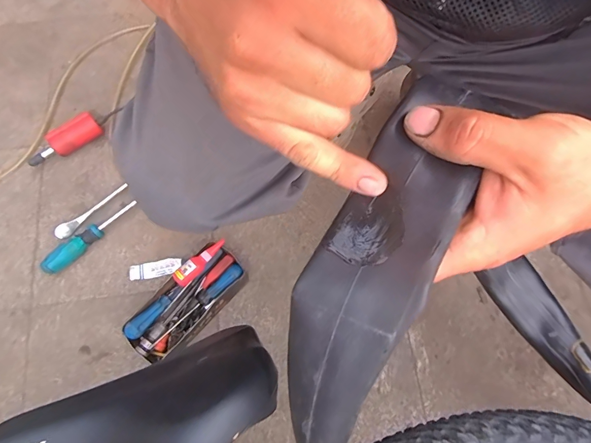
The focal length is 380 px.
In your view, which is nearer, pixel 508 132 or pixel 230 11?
pixel 230 11

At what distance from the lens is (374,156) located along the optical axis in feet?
0.654

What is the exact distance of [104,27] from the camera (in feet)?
2.577

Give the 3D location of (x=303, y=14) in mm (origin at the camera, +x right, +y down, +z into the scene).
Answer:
(3, -77, 142)

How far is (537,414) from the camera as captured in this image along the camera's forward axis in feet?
1.208

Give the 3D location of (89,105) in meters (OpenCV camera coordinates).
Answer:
(-0.396, -0.223, 0.730)

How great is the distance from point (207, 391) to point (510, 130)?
0.263m

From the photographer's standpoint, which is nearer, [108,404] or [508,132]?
[508,132]

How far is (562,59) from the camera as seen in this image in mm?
351

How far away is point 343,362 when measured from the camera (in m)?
0.187

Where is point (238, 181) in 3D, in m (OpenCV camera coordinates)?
(-0.052, -0.036, 0.344)

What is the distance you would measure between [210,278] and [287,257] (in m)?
0.132

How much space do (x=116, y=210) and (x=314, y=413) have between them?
58.4cm

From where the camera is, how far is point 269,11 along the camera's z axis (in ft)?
0.461

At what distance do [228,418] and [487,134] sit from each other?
250mm

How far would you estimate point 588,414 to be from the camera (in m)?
0.574

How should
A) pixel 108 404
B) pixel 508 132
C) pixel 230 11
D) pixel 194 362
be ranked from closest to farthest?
pixel 230 11 → pixel 508 132 → pixel 108 404 → pixel 194 362

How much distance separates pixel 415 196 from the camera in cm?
18.8

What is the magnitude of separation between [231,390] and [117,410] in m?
0.092

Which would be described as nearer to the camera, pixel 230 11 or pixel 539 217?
pixel 230 11

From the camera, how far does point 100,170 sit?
69.3 centimetres

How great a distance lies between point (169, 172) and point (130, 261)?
1.234ft

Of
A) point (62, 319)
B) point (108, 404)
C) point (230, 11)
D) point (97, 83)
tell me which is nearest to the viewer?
point (230, 11)
